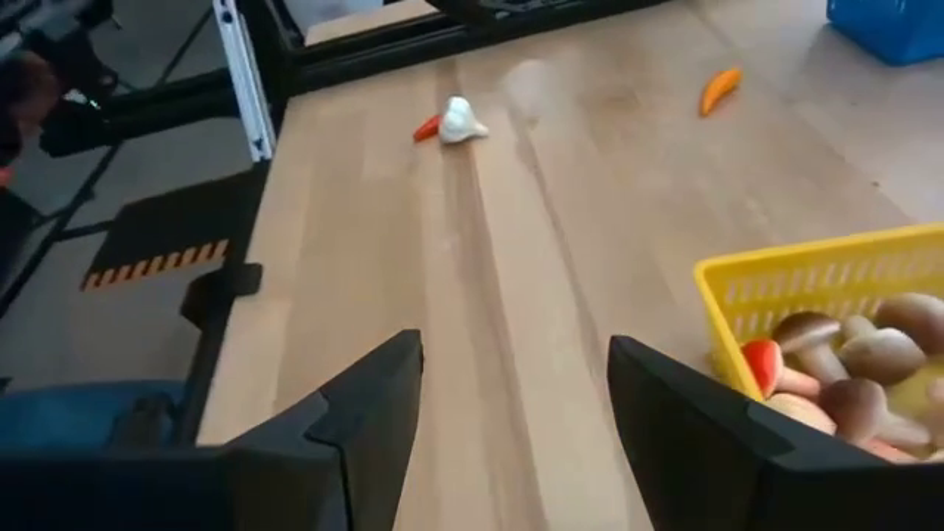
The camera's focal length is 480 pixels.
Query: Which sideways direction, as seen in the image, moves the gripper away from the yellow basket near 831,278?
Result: Left
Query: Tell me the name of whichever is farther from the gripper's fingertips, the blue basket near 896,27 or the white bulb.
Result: The blue basket
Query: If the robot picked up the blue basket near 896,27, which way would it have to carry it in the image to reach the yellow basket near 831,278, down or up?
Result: Down
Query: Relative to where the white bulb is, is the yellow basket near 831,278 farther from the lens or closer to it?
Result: Closer
